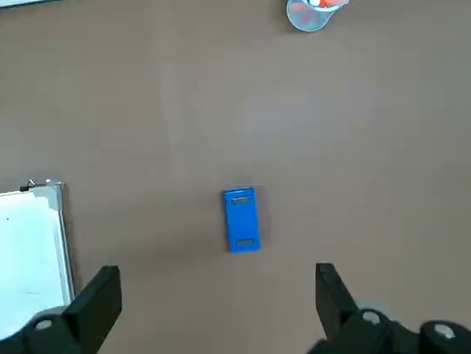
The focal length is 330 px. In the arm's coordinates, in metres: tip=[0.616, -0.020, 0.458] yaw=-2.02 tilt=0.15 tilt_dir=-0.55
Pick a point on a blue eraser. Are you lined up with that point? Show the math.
Blue eraser: pixel (241, 207)
Spot straight below the gripper: (231, 187)
Offset right in the picture ≈ 0.016 m
Offset up in the picture ≈ -0.032 m
Picture right, in the arm's axes = (cos(yaw), sin(yaw)) = (cos(-2.02), sin(-2.02)) = (-0.434, -0.901)
Picture up, in the arm's axes = (-sin(yaw), cos(yaw)) = (0.901, -0.434)
Move = offset right * picture right + offset up * picture up = 0.016 * (-0.434, -0.901) + (-0.032) * (0.901, -0.434) = (-0.036, -0.001) m
New position = tip + move = (0.616, -0.020) + (-0.036, -0.001) = (0.580, -0.021) m
Distance to move = sqrt((-0.036)^2 + (-0.001)^2) = 0.036 m
Lined up (within 0.02 m)? 0.036 >= 0.02, so no
